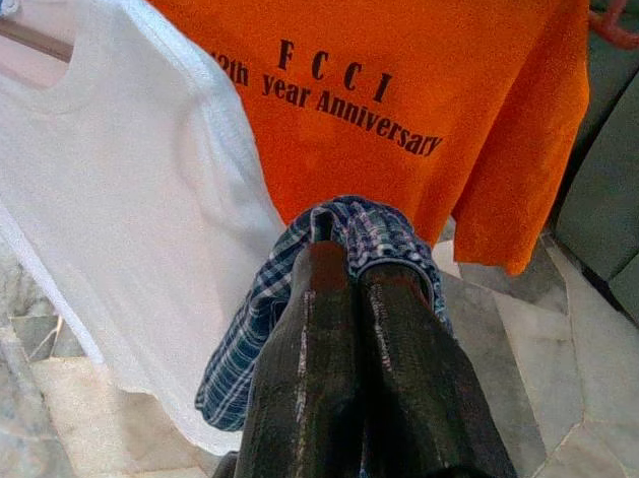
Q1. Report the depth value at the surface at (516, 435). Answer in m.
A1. approximately 0.793 m

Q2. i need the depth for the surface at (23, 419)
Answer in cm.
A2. approximately 76.7 cm

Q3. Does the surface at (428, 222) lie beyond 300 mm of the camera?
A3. yes

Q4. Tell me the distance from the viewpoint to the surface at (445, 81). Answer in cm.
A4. approximately 33.1 cm

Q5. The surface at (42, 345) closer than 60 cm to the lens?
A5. no

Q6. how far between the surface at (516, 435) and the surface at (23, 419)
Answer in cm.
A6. approximately 93.5 cm

